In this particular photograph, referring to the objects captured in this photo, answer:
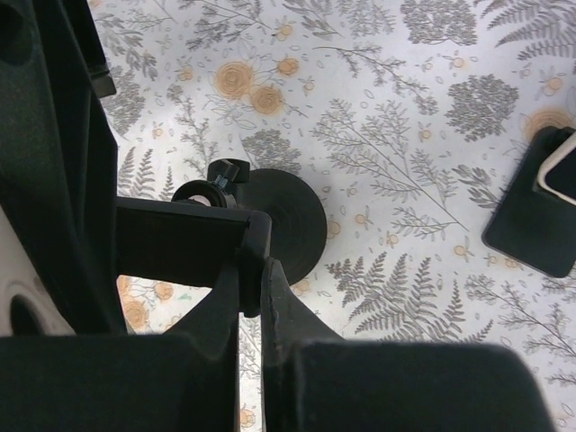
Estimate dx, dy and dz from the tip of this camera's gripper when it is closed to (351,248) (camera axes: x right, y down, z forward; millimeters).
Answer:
(70, 10, 211)

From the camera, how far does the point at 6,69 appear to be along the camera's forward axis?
6.3 centimetres

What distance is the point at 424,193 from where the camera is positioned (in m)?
0.359

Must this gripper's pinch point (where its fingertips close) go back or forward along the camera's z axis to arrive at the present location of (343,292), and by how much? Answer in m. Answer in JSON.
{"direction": "forward", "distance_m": 0.208}

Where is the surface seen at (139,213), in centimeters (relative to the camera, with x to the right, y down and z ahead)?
(-5.6, -0.1, 14.1)

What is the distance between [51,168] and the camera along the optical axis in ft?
0.232

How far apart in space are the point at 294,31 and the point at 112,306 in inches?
14.22

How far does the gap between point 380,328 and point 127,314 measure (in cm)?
24.3

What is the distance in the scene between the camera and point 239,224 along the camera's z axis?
142mm

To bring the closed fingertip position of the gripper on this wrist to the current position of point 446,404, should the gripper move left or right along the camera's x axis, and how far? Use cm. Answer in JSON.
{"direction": "right", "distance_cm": 2.6}

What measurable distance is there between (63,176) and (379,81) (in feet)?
1.141

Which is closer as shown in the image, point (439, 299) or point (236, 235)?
point (236, 235)

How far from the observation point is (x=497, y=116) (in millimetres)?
359

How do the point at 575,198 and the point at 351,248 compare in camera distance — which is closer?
the point at 575,198

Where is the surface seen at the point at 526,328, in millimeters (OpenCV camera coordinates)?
(198, 94, 338)

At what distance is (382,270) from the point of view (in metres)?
0.355

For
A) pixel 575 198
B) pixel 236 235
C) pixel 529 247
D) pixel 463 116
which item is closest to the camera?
pixel 236 235

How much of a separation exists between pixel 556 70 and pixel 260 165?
0.894 feet

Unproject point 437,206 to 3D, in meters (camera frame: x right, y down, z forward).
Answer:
(0.132, -0.008, 0.356)

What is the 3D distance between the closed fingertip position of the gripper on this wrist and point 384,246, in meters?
0.231

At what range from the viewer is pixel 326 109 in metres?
0.376

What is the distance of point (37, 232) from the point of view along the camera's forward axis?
0.071 metres

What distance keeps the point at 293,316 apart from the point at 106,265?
55 millimetres

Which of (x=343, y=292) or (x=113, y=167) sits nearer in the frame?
(x=113, y=167)

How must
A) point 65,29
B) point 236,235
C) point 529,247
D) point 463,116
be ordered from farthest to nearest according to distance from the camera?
point 463,116, point 529,247, point 236,235, point 65,29

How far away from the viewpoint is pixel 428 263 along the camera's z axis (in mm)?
352

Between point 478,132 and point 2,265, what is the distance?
14.88 inches
